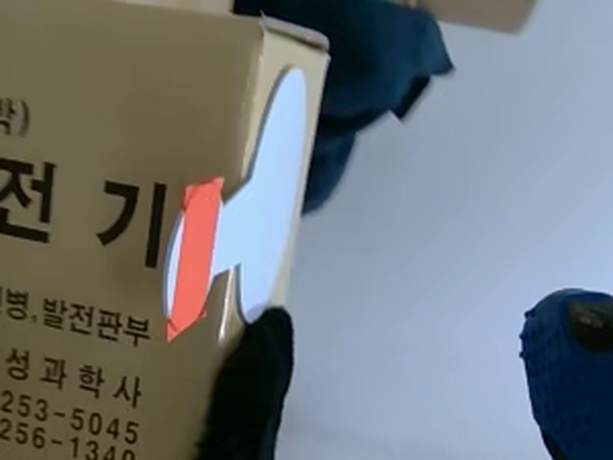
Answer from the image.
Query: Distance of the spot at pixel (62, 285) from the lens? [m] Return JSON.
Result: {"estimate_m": 0.20}
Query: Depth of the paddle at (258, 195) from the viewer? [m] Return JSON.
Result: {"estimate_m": 0.20}
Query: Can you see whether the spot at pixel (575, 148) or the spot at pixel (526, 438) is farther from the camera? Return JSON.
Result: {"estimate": "spot at pixel (526, 438)"}
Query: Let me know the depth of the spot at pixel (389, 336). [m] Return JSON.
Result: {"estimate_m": 1.94}
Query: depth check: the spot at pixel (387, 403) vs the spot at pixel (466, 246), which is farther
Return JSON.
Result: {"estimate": "spot at pixel (387, 403)"}
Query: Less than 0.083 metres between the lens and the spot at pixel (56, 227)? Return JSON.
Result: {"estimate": false}
